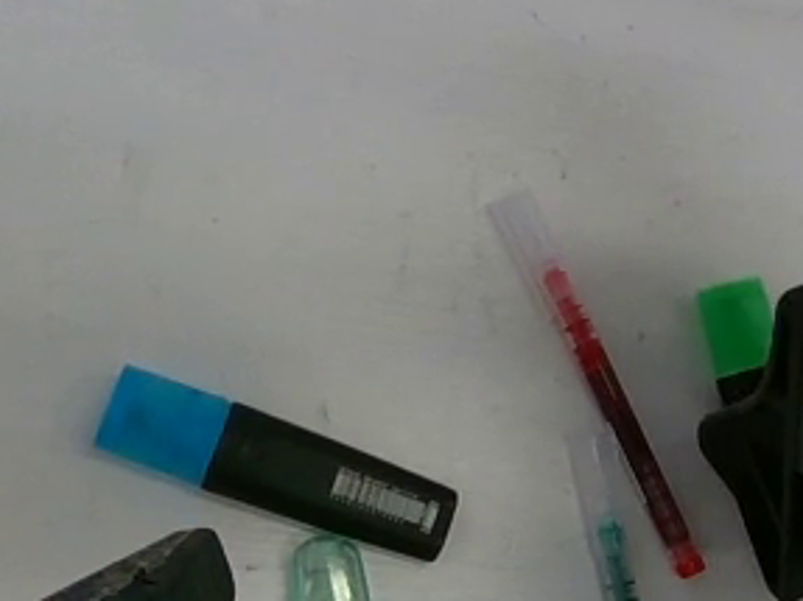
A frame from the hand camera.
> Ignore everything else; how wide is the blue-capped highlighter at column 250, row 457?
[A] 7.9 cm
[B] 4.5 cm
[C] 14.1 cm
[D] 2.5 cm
D
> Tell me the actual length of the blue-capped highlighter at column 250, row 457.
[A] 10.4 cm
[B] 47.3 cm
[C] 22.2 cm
A
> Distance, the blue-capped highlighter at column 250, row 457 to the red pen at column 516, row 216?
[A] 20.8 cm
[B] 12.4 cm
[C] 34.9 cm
B
